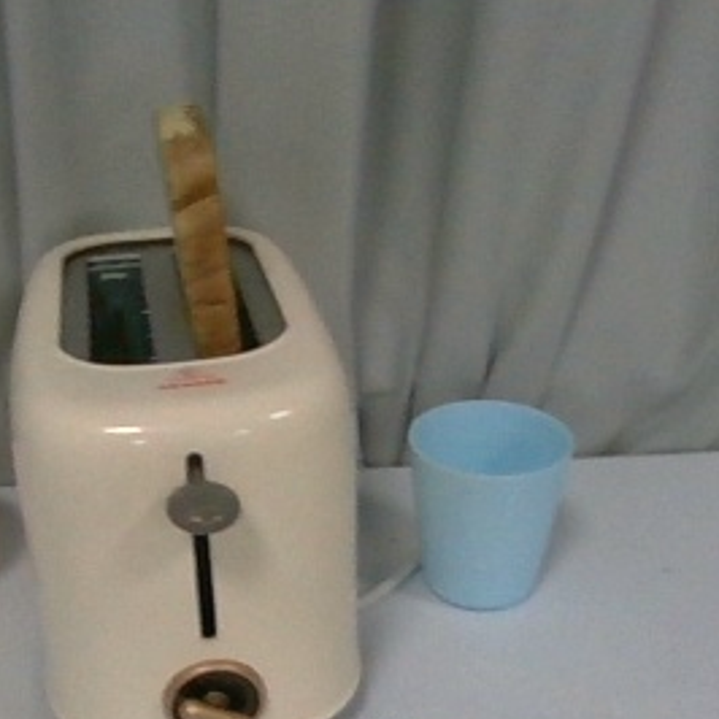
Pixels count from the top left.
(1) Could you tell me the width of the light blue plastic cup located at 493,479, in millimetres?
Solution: Approx. 64 mm
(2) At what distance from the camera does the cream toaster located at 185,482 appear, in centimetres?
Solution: Approx. 37.0 cm
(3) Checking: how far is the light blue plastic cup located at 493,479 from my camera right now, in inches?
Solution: Approx. 18.9 in
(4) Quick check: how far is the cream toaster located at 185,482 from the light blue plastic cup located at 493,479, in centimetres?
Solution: Approx. 17.0 cm
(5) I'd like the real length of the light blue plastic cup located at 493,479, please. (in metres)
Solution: Approx. 0.105 m
